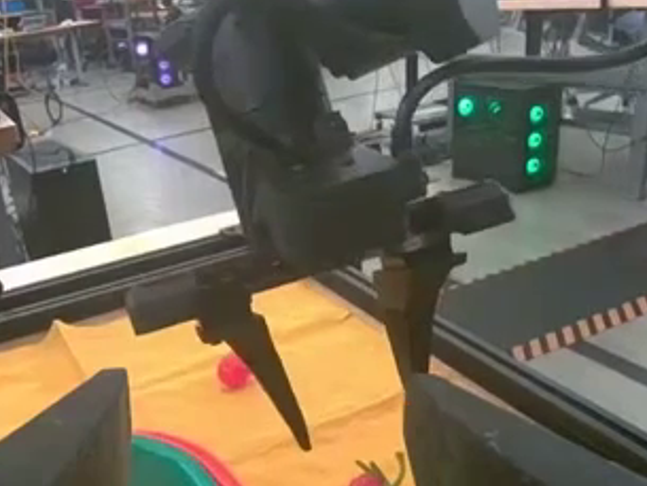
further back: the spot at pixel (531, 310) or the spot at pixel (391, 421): spot at pixel (531, 310)
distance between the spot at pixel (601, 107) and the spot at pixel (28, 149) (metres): 2.79
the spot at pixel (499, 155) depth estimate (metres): 3.36
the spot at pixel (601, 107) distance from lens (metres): 3.77
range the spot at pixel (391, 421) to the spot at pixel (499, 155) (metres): 3.05
